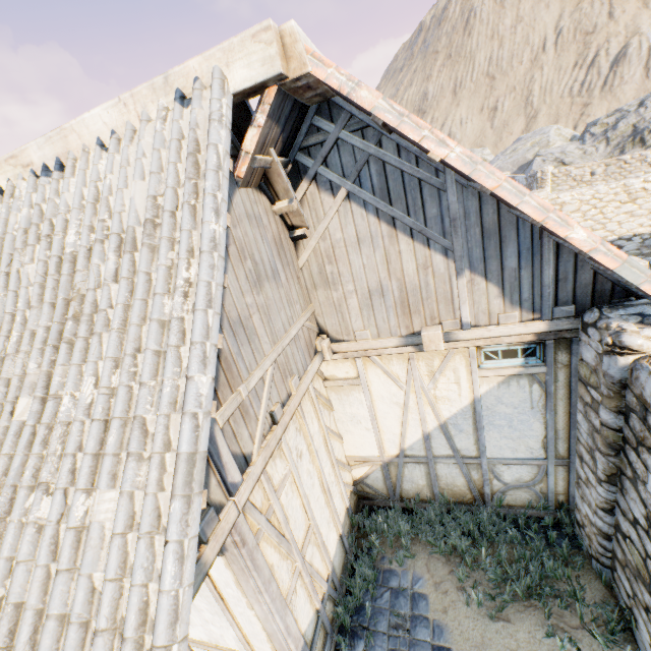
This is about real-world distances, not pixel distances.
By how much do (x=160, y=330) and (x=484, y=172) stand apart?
2.50 meters

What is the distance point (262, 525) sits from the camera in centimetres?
288

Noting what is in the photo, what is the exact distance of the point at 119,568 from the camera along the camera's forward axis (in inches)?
64.7

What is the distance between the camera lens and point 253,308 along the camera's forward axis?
2.90m

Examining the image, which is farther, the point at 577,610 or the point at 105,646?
the point at 577,610

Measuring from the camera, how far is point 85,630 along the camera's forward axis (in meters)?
1.62

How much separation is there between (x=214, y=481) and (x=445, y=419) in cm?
329

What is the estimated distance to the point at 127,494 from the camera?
5.74ft

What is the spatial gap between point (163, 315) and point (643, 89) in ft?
202

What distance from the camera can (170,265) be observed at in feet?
7.25

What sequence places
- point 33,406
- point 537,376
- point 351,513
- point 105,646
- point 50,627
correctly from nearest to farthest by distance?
point 105,646
point 50,627
point 33,406
point 537,376
point 351,513

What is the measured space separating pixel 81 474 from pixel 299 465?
2263 mm

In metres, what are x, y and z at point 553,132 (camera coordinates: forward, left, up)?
(29.61, -20.77, 17.53)

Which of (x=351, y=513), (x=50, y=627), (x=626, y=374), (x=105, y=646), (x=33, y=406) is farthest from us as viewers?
(x=351, y=513)

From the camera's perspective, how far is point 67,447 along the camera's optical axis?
6.72 feet

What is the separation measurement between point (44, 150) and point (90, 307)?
1905 millimetres

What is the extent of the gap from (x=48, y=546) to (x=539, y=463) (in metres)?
5.07

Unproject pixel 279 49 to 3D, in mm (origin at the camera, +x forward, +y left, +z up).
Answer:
(2307, 328, 1957)

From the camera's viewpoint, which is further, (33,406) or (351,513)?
(351,513)

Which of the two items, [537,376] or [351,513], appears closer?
[537,376]

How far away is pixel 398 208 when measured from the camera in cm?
340

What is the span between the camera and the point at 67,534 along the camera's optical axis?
5.94ft

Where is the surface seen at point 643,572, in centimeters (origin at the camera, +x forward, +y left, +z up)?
(298, -291, -226)
